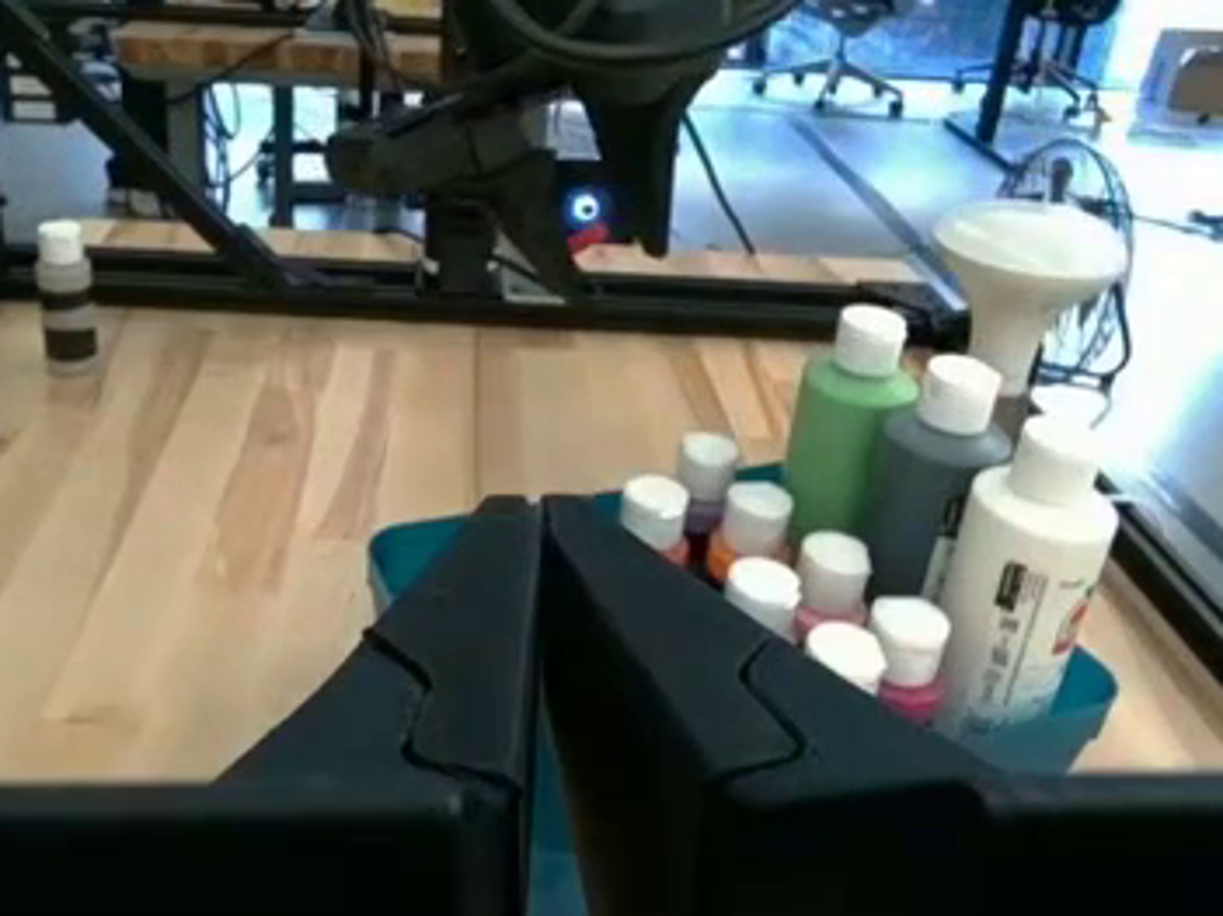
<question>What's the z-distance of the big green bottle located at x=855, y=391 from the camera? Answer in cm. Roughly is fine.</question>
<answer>48 cm</answer>
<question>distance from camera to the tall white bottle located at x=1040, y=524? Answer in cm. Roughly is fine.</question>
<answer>39 cm</answer>
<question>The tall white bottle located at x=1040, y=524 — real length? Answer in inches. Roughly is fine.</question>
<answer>5 in</answer>
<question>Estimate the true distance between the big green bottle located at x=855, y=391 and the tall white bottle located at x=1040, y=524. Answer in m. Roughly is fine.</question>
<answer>0.10 m</answer>
